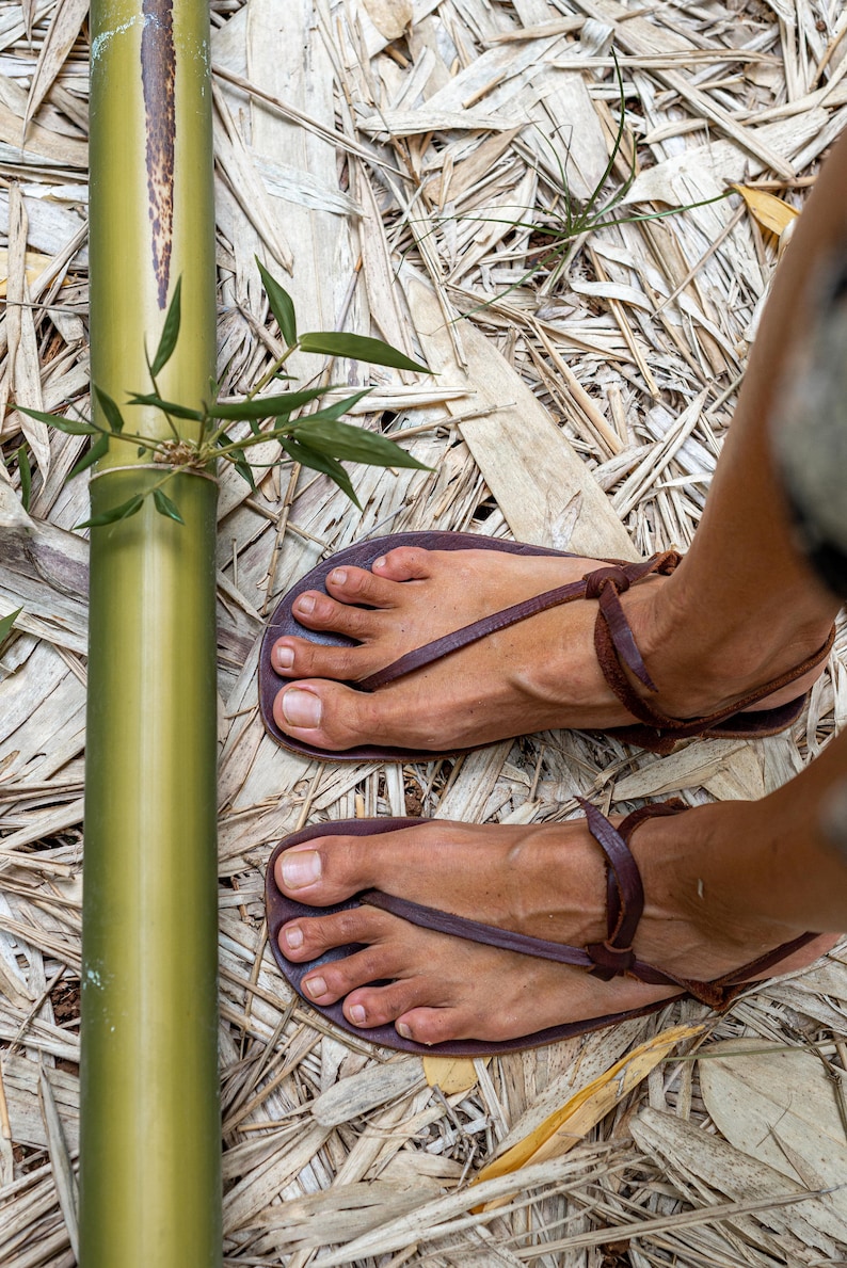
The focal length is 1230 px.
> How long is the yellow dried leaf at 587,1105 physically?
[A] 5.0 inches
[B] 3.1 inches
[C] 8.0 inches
A
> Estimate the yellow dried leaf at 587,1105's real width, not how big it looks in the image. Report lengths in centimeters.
1.7 centimeters.
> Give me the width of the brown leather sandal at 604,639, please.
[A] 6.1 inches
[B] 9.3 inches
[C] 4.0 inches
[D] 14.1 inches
C
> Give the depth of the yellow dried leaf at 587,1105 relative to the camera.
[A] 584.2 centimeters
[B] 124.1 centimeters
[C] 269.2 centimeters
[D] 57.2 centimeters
D
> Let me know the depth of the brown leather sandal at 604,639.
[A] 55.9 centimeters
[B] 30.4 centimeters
A
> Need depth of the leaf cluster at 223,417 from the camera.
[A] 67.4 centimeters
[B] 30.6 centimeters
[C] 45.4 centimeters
C
